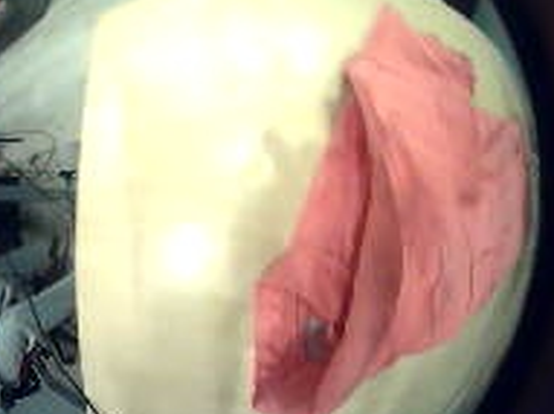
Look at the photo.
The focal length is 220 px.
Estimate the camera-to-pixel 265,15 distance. Roughly 20.9 centimetres.
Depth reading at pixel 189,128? 20.3 centimetres.
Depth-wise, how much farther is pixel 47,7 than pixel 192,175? By about 56.3 centimetres.
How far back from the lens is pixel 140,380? Somewhere near 20.4 centimetres.
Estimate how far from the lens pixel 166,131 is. About 20.1 centimetres.
